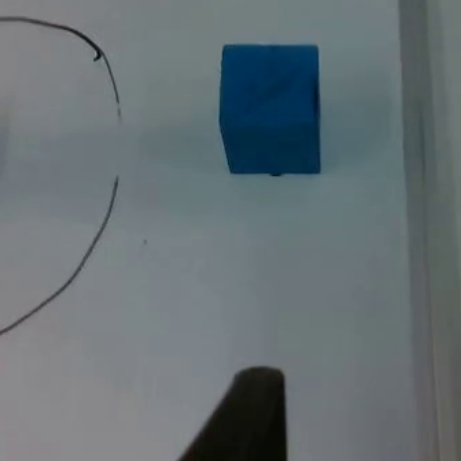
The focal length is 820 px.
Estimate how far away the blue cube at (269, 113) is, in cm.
42.9
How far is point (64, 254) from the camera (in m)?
0.422
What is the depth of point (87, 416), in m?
0.383
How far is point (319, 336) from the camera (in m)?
0.396
